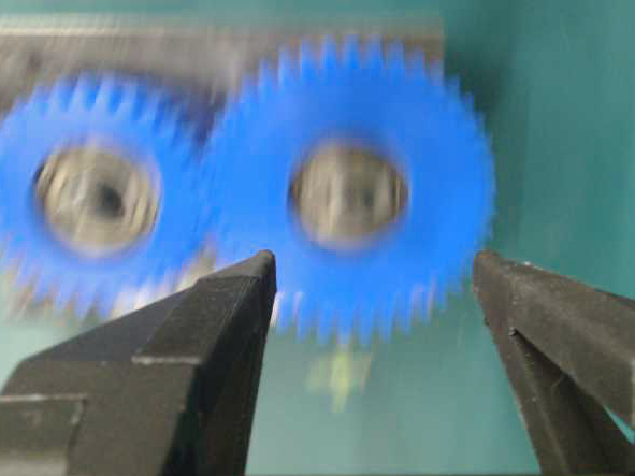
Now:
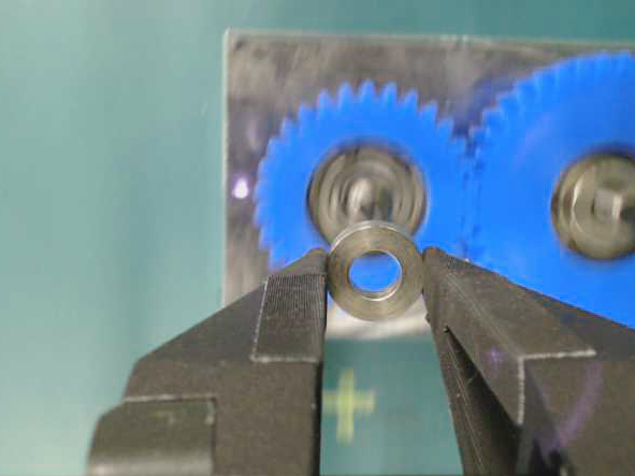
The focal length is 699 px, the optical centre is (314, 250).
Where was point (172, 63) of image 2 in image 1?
out of view
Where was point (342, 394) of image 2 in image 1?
hidden
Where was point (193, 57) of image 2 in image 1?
out of view
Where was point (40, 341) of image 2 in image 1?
out of view
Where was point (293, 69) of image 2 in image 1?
[46, 62]
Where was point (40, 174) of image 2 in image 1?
out of view
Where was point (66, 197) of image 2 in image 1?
out of view
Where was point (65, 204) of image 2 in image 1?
out of view
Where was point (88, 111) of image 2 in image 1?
out of view
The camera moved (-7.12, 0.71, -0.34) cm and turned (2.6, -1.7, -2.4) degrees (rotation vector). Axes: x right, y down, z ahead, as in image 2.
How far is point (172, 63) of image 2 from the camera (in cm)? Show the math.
In image 1: out of view, so can't triangulate
Depth by eye ≈ 25.7 cm
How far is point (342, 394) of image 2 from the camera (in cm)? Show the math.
In image 1: hidden, so can't triangulate
Depth by eye ≈ 28.0 cm
